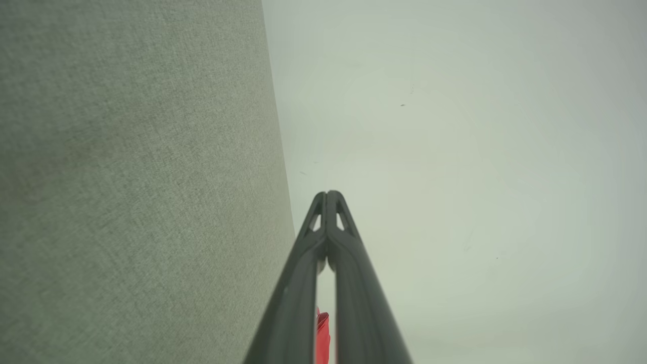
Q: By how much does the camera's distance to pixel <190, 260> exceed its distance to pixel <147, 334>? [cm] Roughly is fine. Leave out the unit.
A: 4
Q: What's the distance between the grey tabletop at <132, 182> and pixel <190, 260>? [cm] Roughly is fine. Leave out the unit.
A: 8
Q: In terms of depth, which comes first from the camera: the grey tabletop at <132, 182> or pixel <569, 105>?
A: grey tabletop at <132, 182>
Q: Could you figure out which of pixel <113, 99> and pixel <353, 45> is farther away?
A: pixel <353, 45>
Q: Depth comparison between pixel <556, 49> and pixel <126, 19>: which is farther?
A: pixel <556, 49>
